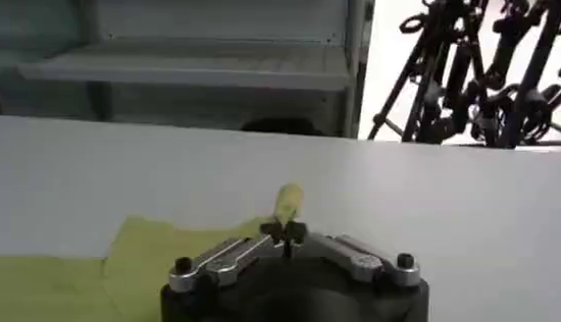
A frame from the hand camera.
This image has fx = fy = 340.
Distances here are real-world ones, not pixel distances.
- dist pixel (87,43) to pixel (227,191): 118.5 centimetres
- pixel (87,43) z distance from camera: 117.9 centimetres
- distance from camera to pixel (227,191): 29.0 centimetres
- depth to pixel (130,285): 20.3 centimetres
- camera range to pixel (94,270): 21.2 centimetres
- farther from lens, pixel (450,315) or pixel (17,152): Pixel (17,152)
